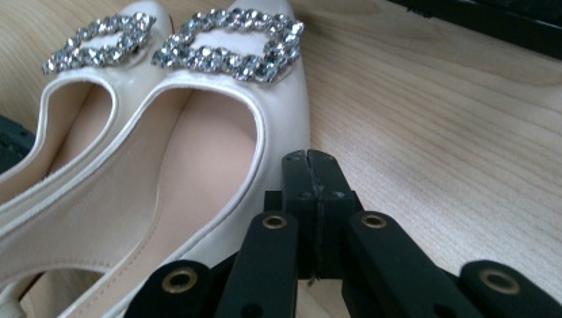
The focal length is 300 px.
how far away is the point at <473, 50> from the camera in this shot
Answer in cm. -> 12.6
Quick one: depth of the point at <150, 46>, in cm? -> 14.2
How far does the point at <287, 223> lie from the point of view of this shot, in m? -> 0.070
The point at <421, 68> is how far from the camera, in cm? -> 13.1
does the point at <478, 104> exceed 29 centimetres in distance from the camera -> No.
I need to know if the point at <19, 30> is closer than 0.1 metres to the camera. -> No.
